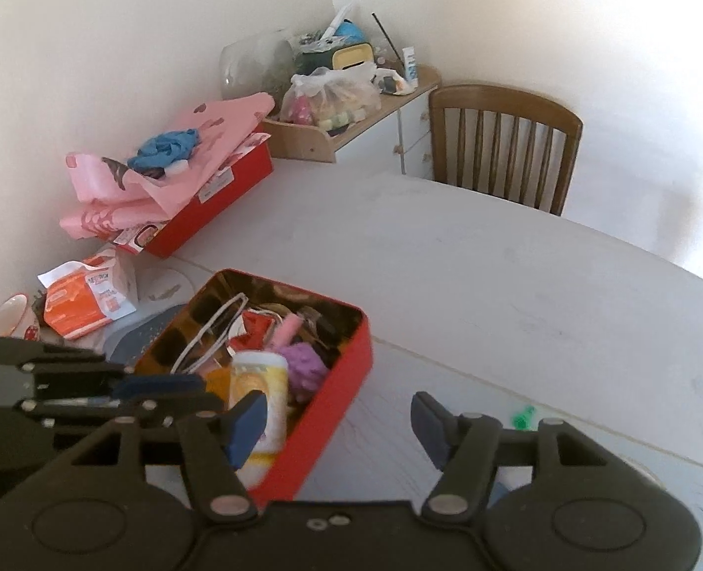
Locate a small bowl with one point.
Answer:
(6, 317)

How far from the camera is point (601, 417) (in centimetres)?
27.0

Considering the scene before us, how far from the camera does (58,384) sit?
14.6cm

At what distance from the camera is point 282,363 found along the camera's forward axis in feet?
0.896

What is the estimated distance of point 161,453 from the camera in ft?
0.248

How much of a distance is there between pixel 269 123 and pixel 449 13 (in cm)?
67.6

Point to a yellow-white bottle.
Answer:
[276, 397]

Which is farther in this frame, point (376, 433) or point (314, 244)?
point (314, 244)

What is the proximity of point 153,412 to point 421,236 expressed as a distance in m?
0.399

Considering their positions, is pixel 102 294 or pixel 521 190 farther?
pixel 521 190

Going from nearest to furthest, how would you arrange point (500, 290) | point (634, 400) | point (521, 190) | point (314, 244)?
point (634, 400), point (500, 290), point (314, 244), point (521, 190)

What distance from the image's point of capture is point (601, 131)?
0.830 metres

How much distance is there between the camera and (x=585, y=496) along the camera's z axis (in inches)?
1.95

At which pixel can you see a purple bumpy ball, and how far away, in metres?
(302, 369), 0.295 metres

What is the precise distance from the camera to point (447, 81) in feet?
3.317

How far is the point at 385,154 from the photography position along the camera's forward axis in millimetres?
855

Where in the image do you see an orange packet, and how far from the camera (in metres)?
(85, 302), 0.403 metres

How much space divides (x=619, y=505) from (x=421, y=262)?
40.9 cm

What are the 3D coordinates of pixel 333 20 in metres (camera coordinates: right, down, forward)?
(-0.047, -0.791, 0.891)

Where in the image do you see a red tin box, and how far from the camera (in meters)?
[344,369], 0.288 meters

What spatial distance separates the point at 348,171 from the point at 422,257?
0.265 meters

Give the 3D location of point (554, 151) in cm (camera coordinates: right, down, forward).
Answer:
(57.6, -39.1, 89.1)
